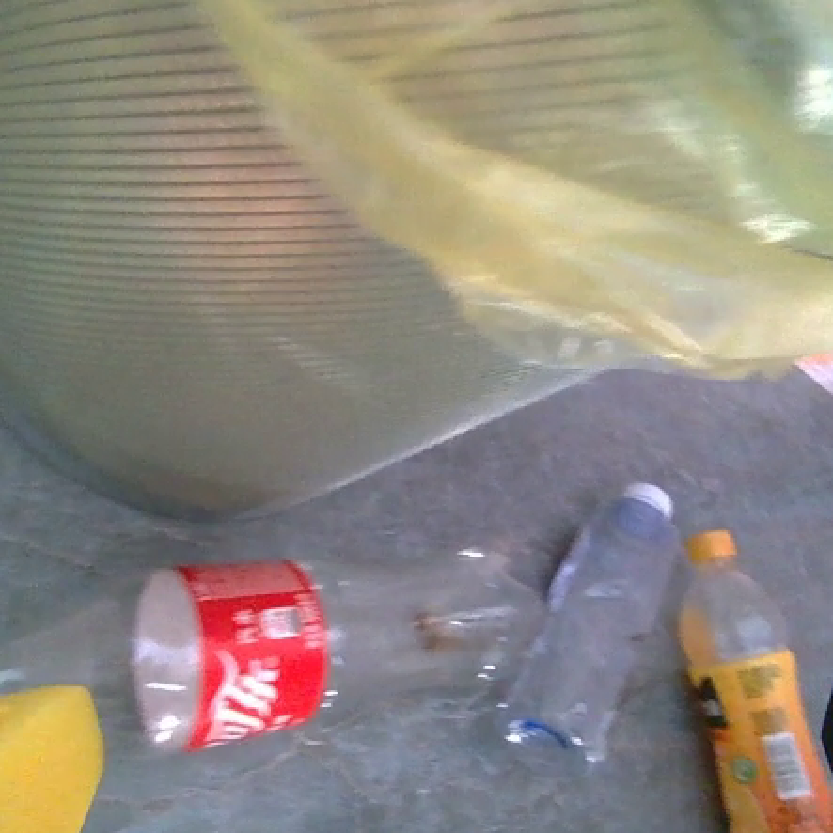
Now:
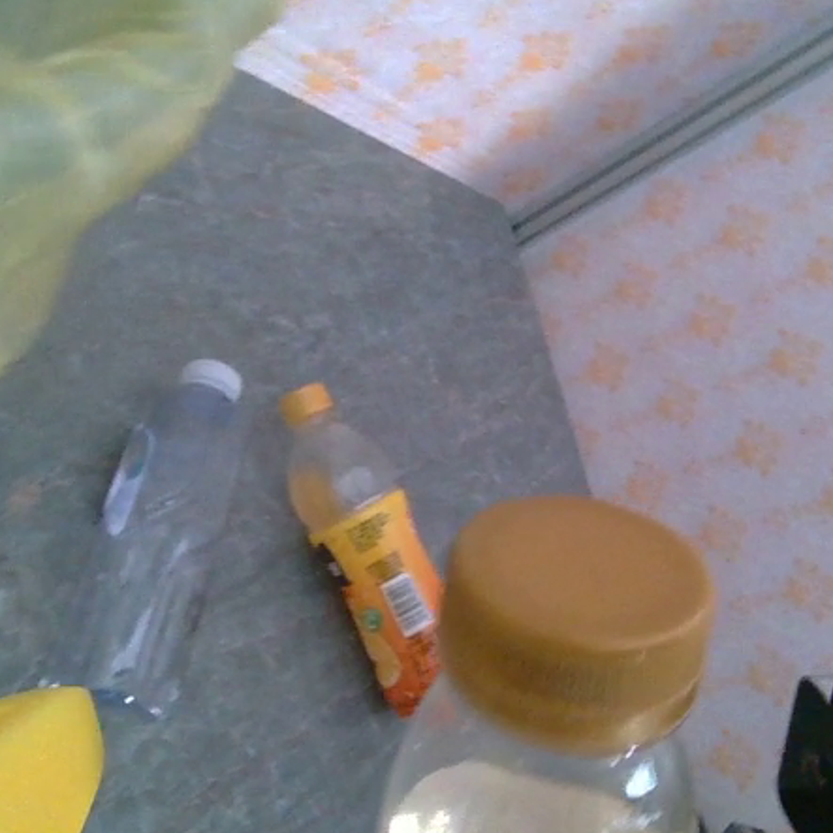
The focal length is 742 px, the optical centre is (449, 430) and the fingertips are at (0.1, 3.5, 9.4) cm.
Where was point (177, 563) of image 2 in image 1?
[599, 649]
